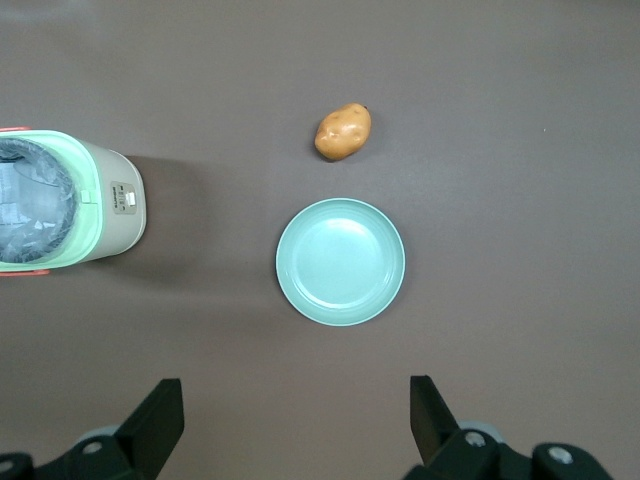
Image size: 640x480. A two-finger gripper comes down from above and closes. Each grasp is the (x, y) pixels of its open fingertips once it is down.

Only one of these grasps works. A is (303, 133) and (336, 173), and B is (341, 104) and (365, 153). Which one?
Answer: B

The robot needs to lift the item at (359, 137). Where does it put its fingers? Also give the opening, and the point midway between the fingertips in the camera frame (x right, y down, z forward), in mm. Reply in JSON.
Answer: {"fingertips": [[330, 108], [356, 160]], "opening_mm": 86, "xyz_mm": [28, -160, 581]}

